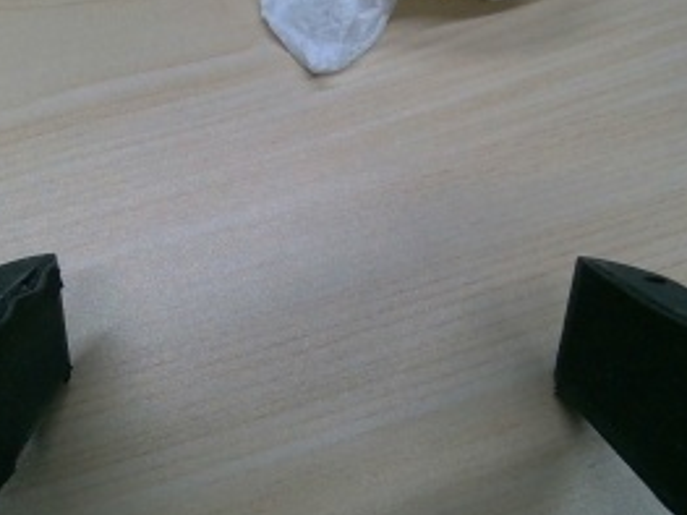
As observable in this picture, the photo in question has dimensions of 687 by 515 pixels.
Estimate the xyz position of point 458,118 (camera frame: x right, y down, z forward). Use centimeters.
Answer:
(2.4, -3.0, 12.8)

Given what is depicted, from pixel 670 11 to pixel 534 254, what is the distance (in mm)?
83

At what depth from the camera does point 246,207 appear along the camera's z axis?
0.368 feet

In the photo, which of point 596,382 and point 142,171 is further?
point 142,171

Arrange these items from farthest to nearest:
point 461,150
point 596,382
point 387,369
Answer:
point 461,150, point 387,369, point 596,382

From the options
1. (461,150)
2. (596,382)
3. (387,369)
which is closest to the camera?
(596,382)

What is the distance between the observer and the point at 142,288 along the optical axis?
4.03 inches

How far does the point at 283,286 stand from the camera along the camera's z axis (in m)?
0.106

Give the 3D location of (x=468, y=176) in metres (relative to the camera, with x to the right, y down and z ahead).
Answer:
(0.025, -0.017, 0.121)

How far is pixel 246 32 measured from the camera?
0.133m

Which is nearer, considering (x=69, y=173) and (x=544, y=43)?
(x=69, y=173)

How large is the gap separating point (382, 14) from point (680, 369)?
0.338ft

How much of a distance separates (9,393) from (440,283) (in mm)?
75

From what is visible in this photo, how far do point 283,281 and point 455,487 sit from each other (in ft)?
0.149

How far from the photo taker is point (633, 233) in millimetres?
119

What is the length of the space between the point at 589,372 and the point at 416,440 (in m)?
0.030

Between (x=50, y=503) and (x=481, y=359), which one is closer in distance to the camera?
(x=50, y=503)

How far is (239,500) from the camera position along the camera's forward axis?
3.52 inches

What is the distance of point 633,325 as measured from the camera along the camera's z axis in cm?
7.4

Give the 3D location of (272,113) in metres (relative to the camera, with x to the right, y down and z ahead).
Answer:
(-0.016, -0.031, 0.123)

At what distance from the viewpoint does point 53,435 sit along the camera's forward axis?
0.294 ft

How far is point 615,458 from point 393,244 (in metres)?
0.052

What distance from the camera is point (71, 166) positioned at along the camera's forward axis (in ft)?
0.365
